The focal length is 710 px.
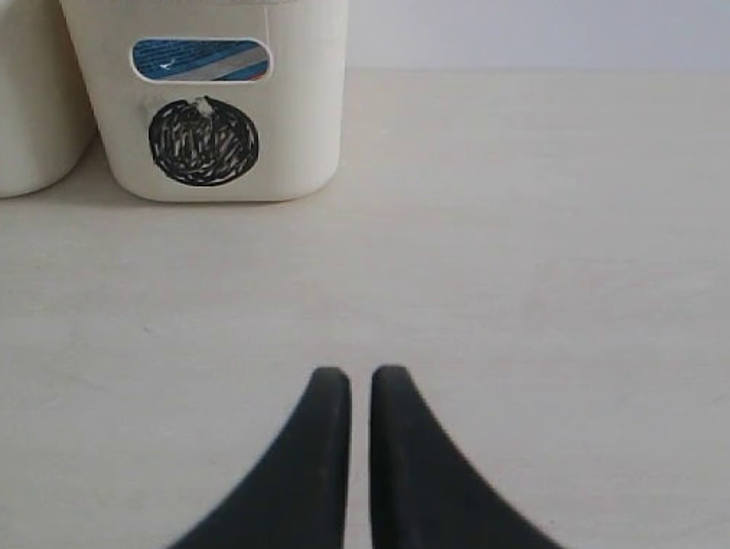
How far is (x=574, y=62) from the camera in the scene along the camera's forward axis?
25.35 inches

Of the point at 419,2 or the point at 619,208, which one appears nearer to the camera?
the point at 619,208

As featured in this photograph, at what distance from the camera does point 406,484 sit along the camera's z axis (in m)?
0.083

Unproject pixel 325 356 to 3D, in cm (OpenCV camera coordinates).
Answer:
(-2.0, 4.1, 36.7)

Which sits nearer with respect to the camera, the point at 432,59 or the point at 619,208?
the point at 619,208

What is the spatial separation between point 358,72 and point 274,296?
0.318 m

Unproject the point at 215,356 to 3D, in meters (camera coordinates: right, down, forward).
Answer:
(-0.076, 0.041, 0.367)

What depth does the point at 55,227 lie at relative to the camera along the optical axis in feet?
1.489

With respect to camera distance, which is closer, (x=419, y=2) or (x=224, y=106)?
(x=224, y=106)

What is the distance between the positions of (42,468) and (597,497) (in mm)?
236

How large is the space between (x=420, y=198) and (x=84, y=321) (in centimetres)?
22.4

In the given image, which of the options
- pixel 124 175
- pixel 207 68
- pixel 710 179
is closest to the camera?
pixel 207 68

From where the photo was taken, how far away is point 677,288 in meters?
0.410

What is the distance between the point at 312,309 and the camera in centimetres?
39.4

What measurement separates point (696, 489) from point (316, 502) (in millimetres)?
280

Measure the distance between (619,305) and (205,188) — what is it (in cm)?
26.4

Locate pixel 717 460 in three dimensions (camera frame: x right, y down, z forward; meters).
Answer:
(0.155, 0.081, 0.321)

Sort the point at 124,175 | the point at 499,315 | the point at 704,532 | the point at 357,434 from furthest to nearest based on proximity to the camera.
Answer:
the point at 124,175 > the point at 499,315 > the point at 704,532 > the point at 357,434

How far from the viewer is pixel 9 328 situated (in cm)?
38.3

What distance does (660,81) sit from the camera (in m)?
0.633

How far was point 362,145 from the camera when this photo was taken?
54.0 centimetres

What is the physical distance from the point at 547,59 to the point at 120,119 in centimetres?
39.5

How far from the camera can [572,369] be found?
36.1 cm
